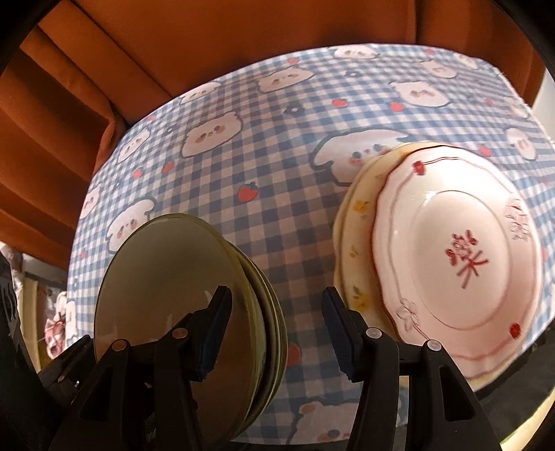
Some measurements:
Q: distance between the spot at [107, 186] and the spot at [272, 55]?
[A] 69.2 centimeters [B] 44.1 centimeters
[B] 44.1 centimeters
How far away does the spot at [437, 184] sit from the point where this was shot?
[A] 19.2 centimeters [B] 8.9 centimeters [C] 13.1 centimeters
[C] 13.1 centimeters
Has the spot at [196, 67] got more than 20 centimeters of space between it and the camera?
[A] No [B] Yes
[B] Yes
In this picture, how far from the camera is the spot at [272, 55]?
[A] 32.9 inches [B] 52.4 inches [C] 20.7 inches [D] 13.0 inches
[D] 13.0 inches
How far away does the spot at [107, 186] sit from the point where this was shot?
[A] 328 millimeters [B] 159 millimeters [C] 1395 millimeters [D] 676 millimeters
[A] 328 millimeters
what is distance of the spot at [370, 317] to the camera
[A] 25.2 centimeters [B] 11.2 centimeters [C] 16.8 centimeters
[B] 11.2 centimeters
